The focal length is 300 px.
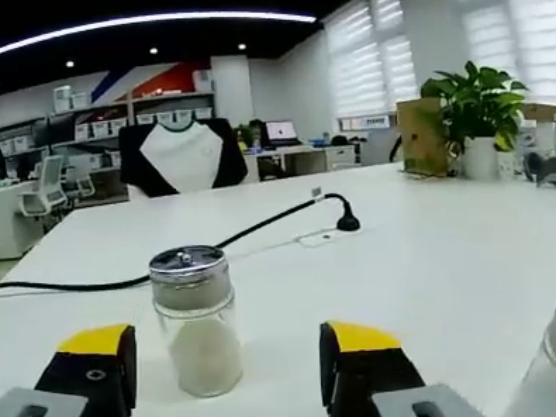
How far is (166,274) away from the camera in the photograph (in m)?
0.136

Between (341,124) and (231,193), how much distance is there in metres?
3.654

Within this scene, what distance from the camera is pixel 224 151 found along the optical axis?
3.552 ft

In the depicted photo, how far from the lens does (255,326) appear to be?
23.0cm

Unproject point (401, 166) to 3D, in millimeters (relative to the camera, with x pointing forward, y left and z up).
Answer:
(1091, -495, 157)

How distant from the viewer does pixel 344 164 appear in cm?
324.6

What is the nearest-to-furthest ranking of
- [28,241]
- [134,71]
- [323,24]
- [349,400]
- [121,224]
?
[349,400], [121,224], [28,241], [323,24], [134,71]

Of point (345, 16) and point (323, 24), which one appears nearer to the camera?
point (345, 16)

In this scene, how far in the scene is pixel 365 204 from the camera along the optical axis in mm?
593

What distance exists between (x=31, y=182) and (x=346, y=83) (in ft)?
13.623

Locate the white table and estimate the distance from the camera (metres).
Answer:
[446,271], 0.285 metres

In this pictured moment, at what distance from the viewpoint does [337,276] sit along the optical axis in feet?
1.009

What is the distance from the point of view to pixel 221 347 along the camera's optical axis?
0.153m

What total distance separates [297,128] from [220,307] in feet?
17.917

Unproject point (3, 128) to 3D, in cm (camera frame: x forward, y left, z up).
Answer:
(342.9, 485.4, 141.7)

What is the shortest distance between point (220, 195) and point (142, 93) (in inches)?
181.32

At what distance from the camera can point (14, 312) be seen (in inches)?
8.32

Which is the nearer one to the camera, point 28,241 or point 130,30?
point 28,241
